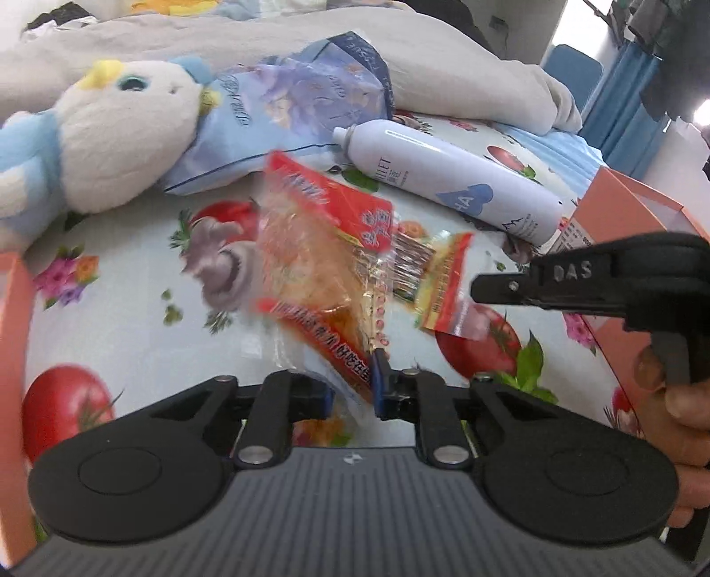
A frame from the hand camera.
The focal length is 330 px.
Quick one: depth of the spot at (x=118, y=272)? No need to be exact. 18 centimetres
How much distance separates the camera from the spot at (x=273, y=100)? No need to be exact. 26 centimetres
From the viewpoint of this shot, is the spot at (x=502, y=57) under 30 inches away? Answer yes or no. no
